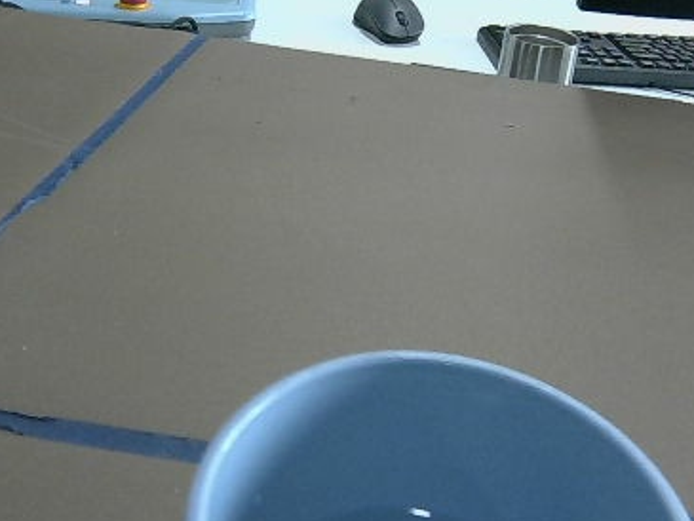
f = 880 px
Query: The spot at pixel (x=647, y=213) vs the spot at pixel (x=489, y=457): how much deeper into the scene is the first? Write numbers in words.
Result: Eleven inches
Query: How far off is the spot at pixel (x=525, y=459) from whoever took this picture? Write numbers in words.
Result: Seven inches
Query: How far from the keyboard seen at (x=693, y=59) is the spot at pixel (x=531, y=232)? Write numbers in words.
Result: Twenty-five inches
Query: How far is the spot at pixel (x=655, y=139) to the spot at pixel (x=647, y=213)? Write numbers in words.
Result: Four inches
